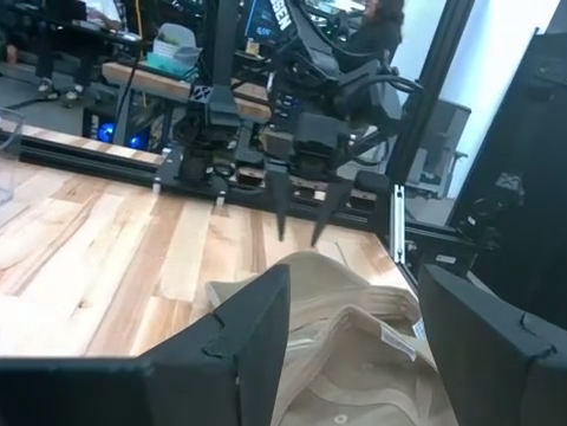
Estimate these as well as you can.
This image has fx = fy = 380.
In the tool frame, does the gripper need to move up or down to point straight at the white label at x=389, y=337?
down

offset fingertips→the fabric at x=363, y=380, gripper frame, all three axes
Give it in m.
right 0.022 / down 0.173 / forward 0.147

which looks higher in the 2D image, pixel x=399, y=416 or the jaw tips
the jaw tips

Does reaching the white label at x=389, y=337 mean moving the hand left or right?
right

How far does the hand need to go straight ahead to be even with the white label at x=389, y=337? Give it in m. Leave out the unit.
0.153

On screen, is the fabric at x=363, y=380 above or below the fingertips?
below

